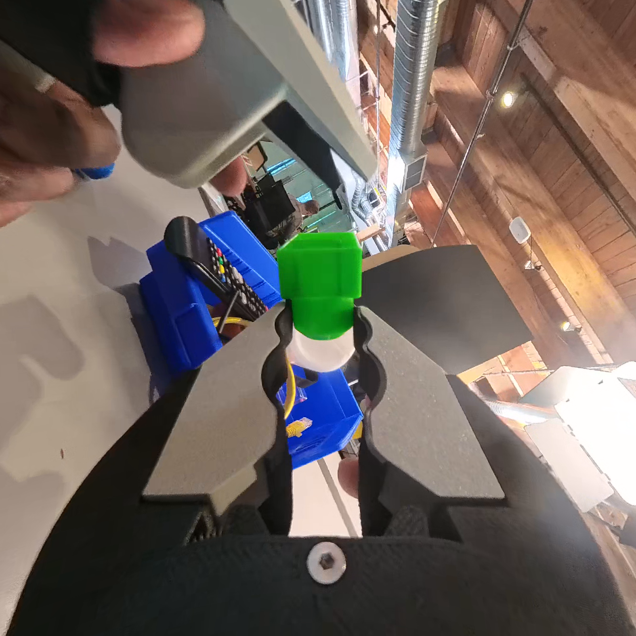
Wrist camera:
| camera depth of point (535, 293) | 430.1 cm |
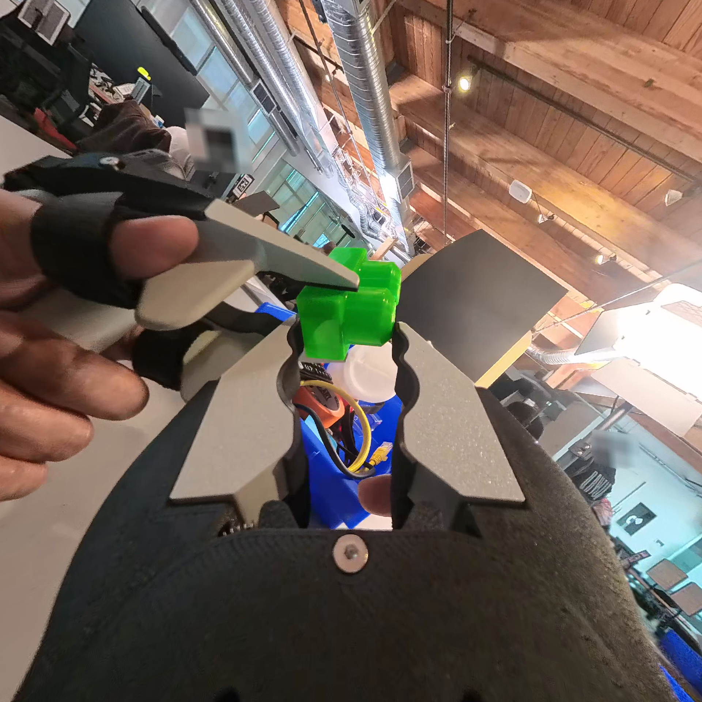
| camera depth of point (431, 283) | 71.9 cm |
